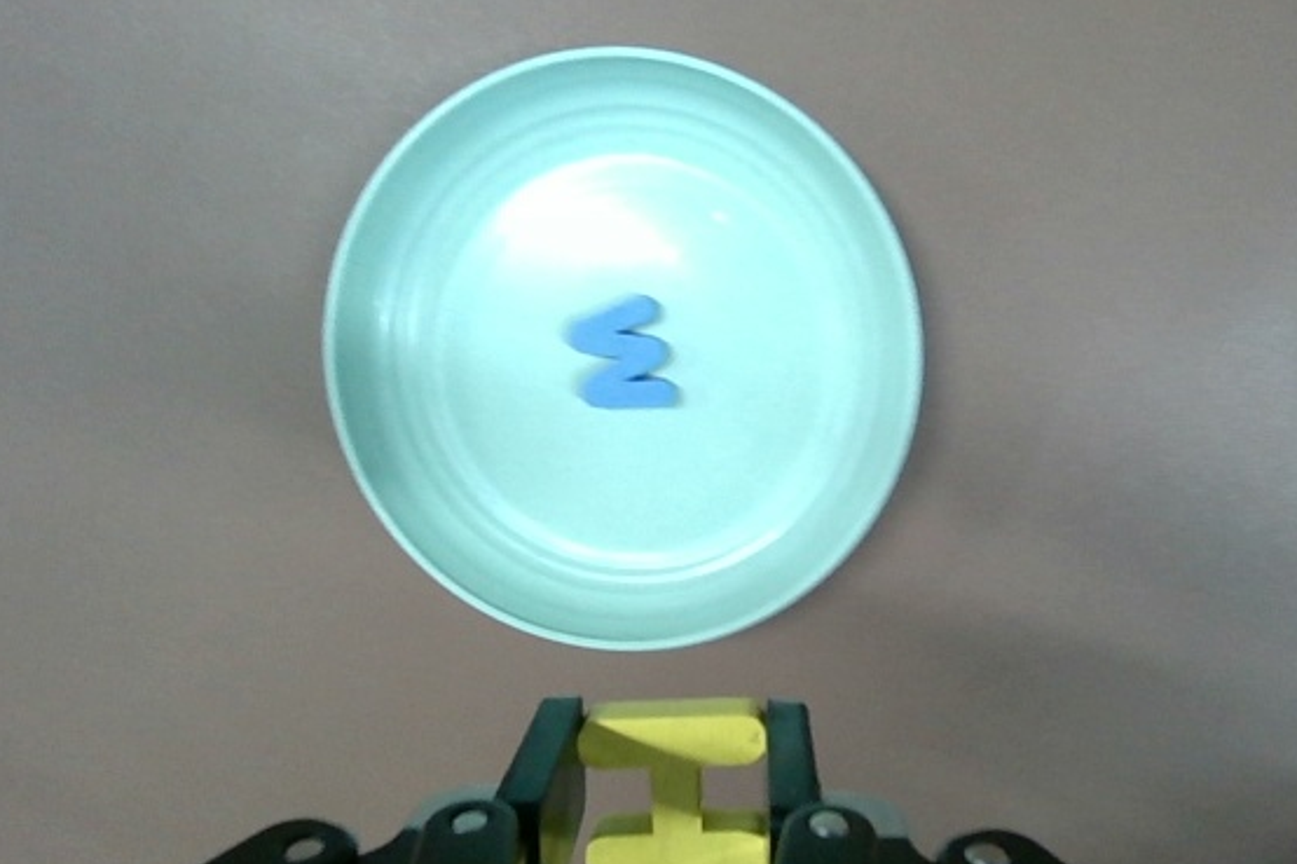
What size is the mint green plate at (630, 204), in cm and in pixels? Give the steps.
Real size ≈ 19.8 cm
Edge pixels: (622, 50), (622, 647)
Size in pixels = 647 - 50 = 597 px
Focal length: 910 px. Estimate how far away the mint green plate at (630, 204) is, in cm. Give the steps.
Depth = focal length · real size / size in pixels = 910 · 19.8 / 597 = 30.2 cm
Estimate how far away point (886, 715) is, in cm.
34.2
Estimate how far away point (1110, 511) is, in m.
0.323
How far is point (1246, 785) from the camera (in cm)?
33.7
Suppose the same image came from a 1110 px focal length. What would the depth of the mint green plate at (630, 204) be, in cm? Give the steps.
Depth = focal length · real size / size in pixels = 1110 · 19.8 / 597 = 36.8 cm
